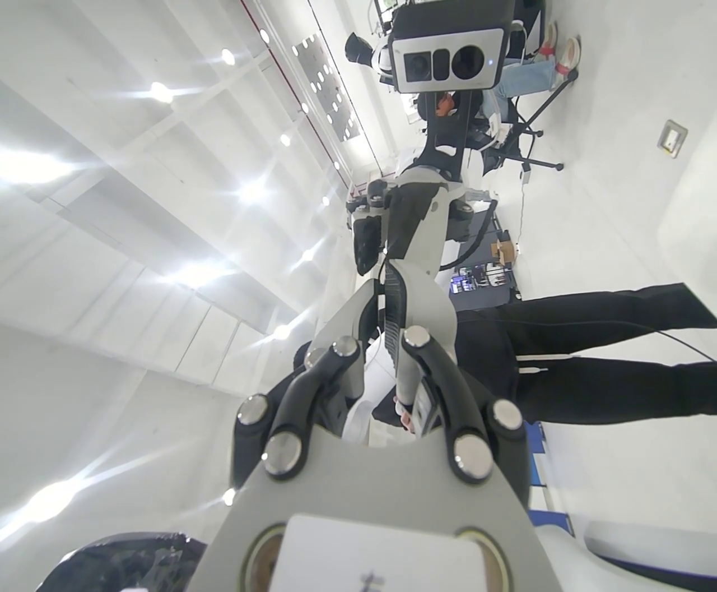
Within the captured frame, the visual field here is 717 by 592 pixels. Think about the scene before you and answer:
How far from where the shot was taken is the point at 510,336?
30.12 inches

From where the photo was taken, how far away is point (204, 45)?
12.592 ft

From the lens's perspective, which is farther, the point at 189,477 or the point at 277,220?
the point at 277,220

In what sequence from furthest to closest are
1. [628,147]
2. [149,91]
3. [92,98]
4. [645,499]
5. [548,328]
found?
[149,91] → [92,98] → [645,499] → [628,147] → [548,328]

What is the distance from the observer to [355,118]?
593.8 cm

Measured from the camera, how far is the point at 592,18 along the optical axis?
135.9 cm

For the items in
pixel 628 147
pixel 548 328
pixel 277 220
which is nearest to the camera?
pixel 548 328

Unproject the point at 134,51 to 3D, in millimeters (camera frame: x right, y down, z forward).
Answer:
(-3096, -2840, 3123)

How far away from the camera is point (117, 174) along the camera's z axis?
9.324 ft

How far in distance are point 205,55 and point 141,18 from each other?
29.91 inches

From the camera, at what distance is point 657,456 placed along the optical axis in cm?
142.3

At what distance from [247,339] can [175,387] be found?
978mm

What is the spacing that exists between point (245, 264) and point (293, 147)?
2.650m

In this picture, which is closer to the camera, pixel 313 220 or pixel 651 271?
pixel 651 271

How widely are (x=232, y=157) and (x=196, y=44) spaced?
1.634 m

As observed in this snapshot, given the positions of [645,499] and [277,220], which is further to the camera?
[277,220]

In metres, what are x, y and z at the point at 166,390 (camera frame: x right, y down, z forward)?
(-2.701, 1.437, 3.165)

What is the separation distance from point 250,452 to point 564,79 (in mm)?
2457

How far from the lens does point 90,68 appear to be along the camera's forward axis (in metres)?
2.715

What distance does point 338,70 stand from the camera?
532.5cm

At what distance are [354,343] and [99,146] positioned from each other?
4282 millimetres

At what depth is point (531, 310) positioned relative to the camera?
77.4cm

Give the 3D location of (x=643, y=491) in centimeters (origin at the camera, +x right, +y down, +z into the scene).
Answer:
(168.0, 137.0, 157.9)
